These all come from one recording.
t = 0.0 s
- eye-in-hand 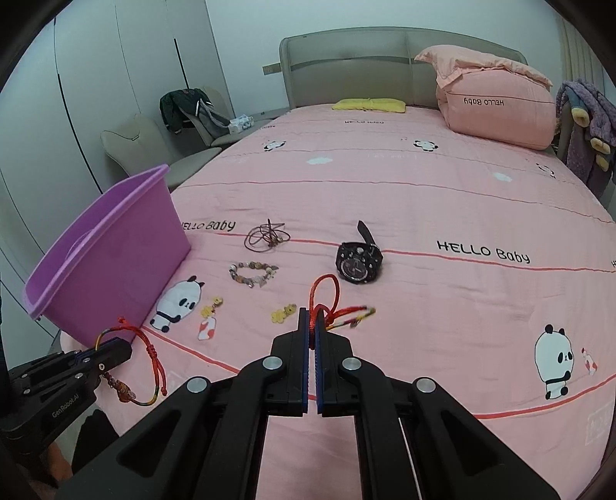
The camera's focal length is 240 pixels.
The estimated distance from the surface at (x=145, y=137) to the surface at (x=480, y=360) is 167.2 cm.
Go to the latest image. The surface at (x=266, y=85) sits 162.1 cm from the camera.
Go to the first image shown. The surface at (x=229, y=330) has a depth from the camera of 30.0 cm.
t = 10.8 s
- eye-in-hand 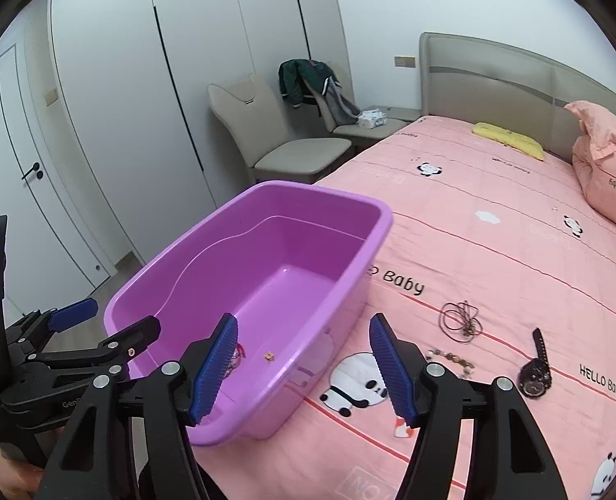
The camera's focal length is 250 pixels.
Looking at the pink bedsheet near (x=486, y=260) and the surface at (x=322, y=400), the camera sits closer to the surface at (x=322, y=400).
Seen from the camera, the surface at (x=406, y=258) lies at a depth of 49.1 cm.
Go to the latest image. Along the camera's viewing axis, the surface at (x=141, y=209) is 101.2 cm out.
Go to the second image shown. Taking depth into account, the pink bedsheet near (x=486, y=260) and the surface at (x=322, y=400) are 44.4 cm apart.
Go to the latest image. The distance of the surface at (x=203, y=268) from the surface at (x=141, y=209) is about 92.9 cm.
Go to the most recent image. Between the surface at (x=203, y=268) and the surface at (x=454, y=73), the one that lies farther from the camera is the surface at (x=454, y=73).
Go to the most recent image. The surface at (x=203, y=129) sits 109.8 cm from the camera.
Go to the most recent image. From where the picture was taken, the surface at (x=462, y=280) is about 42.5 cm away.
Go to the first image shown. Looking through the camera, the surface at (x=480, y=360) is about 20.6 cm away.
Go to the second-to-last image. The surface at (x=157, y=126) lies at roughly 111.0 cm from the camera.
